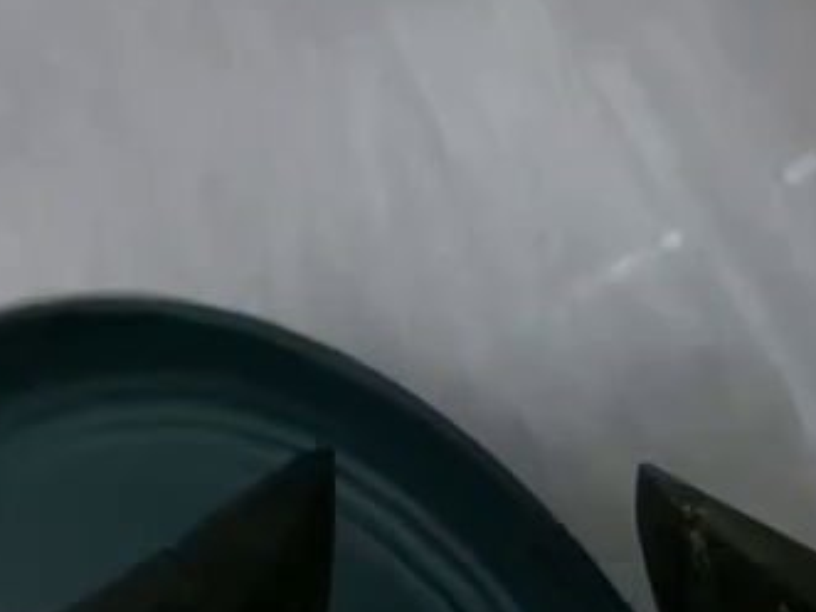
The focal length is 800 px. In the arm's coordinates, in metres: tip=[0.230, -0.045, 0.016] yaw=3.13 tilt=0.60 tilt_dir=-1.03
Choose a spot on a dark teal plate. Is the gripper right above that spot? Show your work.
Dark teal plate: pixel (40, 442)
Where the gripper would land: (515, 470)
Error right in the image ≈ -0.095 m
Error up in the image ≈ 0.004 m
Image right, in the arm's axes = (cos(yaw), sin(yaw)) = (cos(3.13), sin(3.13)) = (-1.000, 0.012)
Image up, in the arm's axes = (-sin(yaw), cos(yaw)) = (-0.012, -1.000)
Move = error right × image right + error up × image up = -0.095 × (-1.000, 0.012) + 0.004 × (-0.012, -1.000) = (0.095, -0.005) m
Target = tip + move = (0.230, -0.045) + (0.095, -0.005) = (0.325, -0.050) m
Distance to move = √(0.095² + (-0.005)²) = 0.095 m
Lined up (within 0.02 m)? 0.095 ≥ 0.02, so no
